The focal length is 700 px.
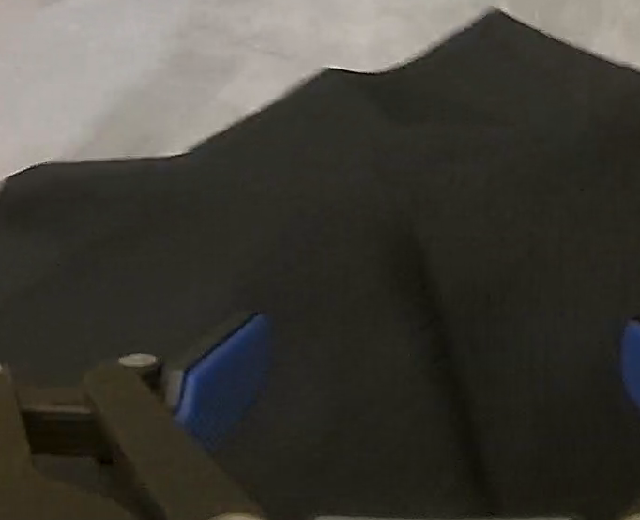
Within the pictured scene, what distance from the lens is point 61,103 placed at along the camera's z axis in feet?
0.968

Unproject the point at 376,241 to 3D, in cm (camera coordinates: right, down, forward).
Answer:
(1.6, -0.5, 19.9)

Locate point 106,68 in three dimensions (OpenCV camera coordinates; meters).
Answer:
(-0.099, -0.083, 0.302)

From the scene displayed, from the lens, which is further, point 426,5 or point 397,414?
point 426,5

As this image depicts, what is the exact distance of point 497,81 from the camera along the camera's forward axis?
23.4 cm

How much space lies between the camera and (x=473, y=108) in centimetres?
22.9

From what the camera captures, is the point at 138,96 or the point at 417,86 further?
the point at 138,96

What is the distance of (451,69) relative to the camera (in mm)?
242

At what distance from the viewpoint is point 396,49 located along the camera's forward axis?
260 mm

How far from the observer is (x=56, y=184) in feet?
0.801

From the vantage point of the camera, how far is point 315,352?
17.4cm

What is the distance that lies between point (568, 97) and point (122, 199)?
0.509ft

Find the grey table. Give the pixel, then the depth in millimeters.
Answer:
[114, 17], 330 millimeters

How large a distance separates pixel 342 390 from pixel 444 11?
0.171m

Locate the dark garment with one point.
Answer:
(348, 205)

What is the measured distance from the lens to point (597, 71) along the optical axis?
0.737ft

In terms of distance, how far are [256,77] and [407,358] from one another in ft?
0.483

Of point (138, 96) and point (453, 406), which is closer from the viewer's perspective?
point (453, 406)

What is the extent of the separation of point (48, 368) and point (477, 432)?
11.8 cm
